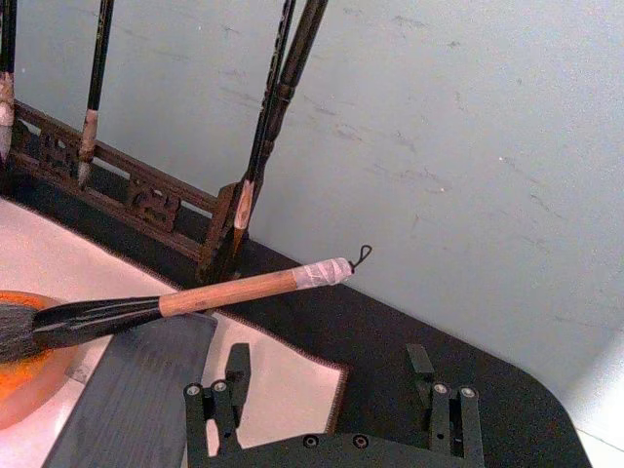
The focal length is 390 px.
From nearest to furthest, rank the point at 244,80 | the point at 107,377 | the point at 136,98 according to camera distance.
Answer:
the point at 107,377 < the point at 244,80 < the point at 136,98

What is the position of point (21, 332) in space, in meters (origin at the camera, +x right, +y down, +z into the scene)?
(-0.174, 0.060, 0.230)

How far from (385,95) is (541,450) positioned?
14.58 inches

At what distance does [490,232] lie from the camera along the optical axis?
1.355ft

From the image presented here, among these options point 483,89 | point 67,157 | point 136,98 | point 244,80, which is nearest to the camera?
point 67,157

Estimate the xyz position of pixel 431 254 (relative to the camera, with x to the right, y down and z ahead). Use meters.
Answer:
(0.139, 0.024, 0.440)

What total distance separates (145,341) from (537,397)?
1.309ft

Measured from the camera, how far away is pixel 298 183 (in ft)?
1.486

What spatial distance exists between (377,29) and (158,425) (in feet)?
1.243

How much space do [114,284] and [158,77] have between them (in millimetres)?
261

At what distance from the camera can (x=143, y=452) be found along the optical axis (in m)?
0.201

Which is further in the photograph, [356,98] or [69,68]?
[69,68]

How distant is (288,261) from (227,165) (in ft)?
0.457

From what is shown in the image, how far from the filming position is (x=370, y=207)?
0.439 metres

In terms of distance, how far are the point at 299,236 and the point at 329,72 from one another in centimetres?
19.1

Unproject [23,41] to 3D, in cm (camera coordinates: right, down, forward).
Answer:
(-36.5, -24.7, 48.6)

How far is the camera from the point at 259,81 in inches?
16.66

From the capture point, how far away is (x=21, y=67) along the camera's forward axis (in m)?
0.501

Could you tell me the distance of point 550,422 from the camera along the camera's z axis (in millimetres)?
382

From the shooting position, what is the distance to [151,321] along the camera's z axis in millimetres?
253

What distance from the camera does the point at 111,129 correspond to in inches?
19.60

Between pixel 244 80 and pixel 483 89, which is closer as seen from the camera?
pixel 483 89

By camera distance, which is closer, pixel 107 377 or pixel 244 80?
pixel 107 377
